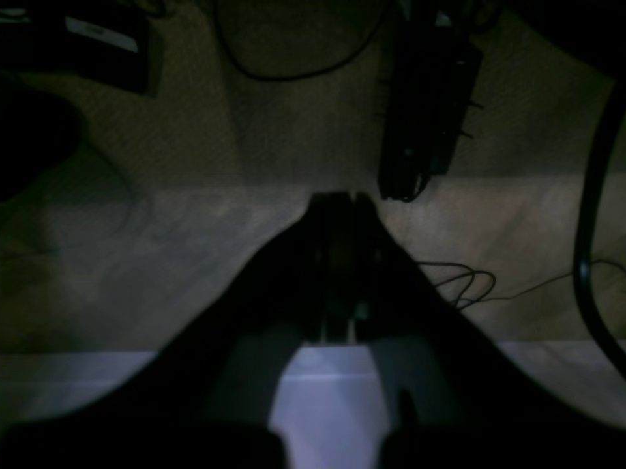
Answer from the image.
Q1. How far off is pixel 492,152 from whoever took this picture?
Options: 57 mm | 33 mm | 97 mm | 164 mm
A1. 164 mm

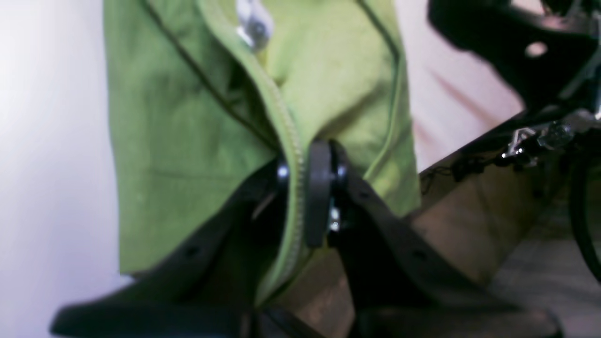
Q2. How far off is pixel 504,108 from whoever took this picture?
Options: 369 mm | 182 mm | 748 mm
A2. 369 mm

